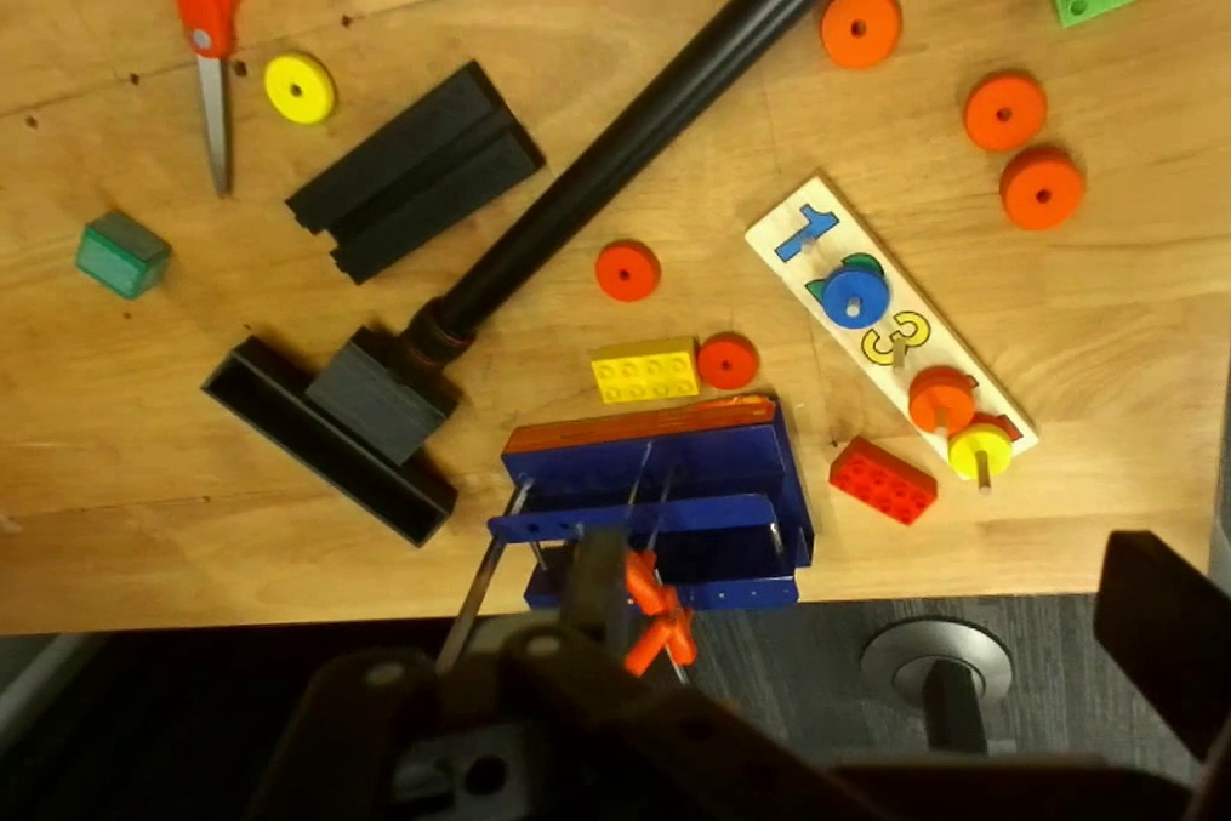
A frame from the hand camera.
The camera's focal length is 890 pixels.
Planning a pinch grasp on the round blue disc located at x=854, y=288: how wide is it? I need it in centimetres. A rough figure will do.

It's about 4 centimetres across.

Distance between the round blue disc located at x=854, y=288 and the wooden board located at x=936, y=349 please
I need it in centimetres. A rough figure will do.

It's about 7 centimetres.

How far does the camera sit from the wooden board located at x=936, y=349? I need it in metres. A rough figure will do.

Maybe 0.52 metres.

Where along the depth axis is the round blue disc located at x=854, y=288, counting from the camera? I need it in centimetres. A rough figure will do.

The round blue disc located at x=854, y=288 sits about 49 centimetres away.

